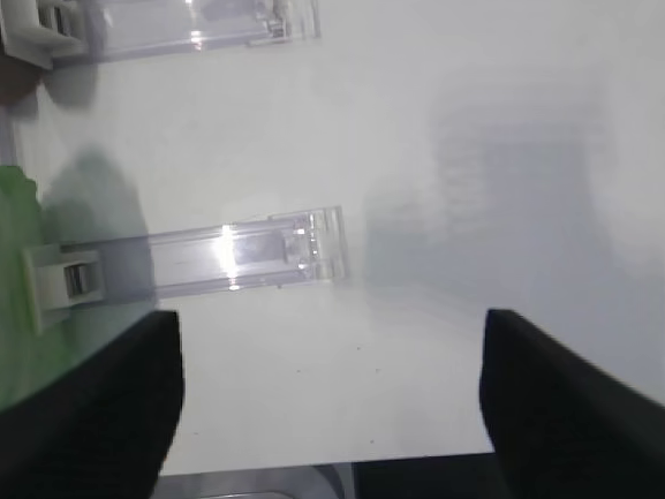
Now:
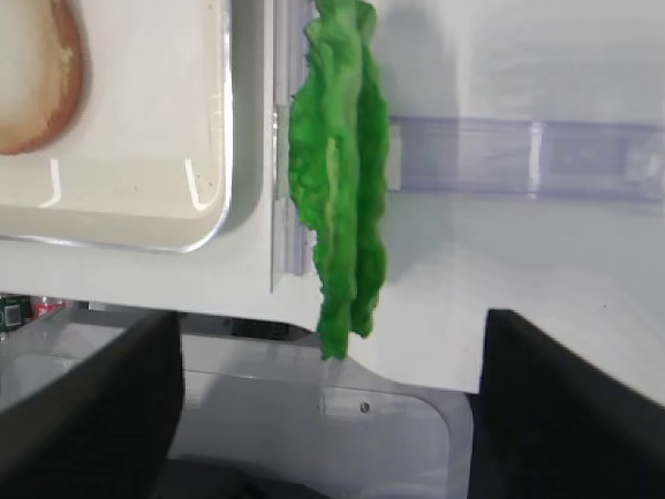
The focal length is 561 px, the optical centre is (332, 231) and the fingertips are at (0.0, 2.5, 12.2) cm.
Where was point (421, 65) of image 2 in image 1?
[109, 198]
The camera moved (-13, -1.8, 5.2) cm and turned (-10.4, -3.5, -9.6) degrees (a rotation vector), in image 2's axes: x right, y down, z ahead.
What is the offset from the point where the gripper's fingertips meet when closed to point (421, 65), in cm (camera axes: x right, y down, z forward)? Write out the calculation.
In image 1: (109, 198)
Lens distortion: small
Corrected for the turn = (109, 198) rotated by (10.4, 3.5, 9.6) degrees = (158, 61)
Shift in x = 158 - 421 = -263 px
Pixels from centre = 158 - 332 = -174 px
Depth = (focal length * move right - pixels from centre * move ahead) / shift = (561 * (-13) - (-174) * 5.2) / (-263) = (-7293 - (-904.8)) / (-263) = -6388.2 / (-263) = 24.3 cm
Right of the camera = (x - centre x) * depth / focal length = (421 - 332) * 24.3 / 561 = 3.9 cm
Down from the camera = (y - centre y) * depth / focal length = (65 - 231) * 24.3 / 561 = -7.2 cm
From the fingertips = (right, down, depth) - fingertips = (3.9, -7.2, 24.3) - (0.0, 2.5, 12.2) = (3.9, -9.7, 12.1) cm
Between the fingers? no
